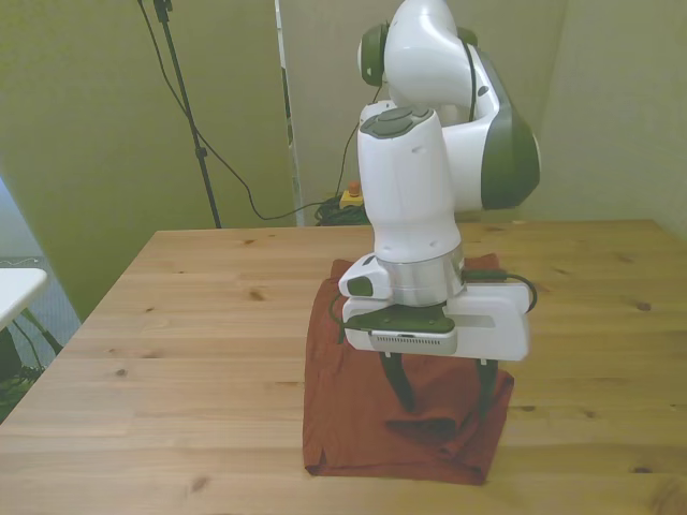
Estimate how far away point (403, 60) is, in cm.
56.9
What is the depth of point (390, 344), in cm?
48.2
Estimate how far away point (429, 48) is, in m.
0.552
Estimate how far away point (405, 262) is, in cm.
39.9
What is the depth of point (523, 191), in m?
0.439
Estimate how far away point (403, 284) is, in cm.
41.0
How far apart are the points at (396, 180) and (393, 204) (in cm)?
2.2
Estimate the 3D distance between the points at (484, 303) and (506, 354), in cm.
6.1
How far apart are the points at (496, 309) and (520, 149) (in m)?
0.160
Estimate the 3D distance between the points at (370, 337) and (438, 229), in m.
0.164
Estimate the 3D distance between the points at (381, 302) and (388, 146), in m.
0.166
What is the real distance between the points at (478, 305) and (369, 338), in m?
0.135
